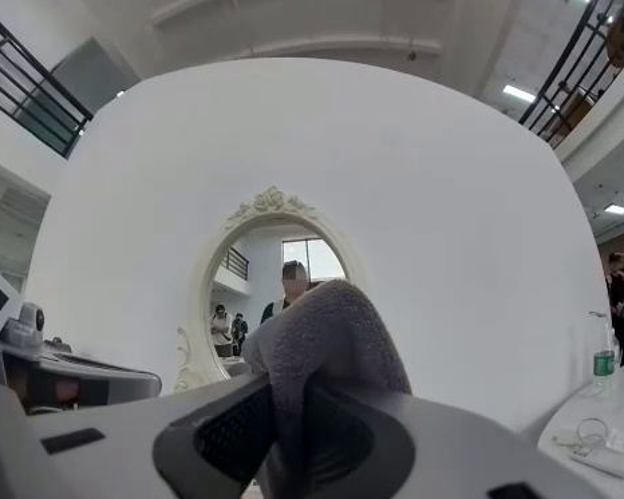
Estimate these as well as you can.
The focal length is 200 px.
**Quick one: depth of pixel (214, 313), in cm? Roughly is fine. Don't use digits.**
Fifty-eight centimetres

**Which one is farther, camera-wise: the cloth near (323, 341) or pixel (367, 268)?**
Pixel (367, 268)

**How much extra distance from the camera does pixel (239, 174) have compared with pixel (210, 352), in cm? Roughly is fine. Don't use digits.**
Nineteen centimetres

